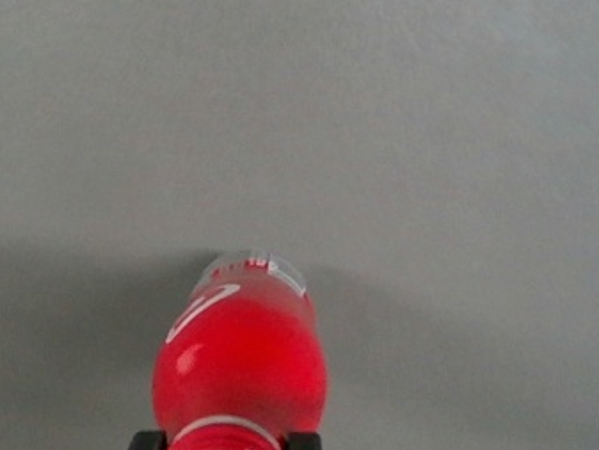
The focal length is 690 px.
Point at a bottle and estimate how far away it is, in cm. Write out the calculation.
Position in the image: (239, 369)
Edges: (156, 420), (318, 422)
Span in pixels = sqrt((318 - 156)^2 + (422 - 420)^2) = 162 px
True span ≈ 4.3 cm
Depth = focal length * true span / span in pixels = 690 * 4.3 / 162 = 18.3 cm
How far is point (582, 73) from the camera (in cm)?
35.0
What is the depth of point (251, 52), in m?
0.348
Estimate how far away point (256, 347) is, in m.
0.186
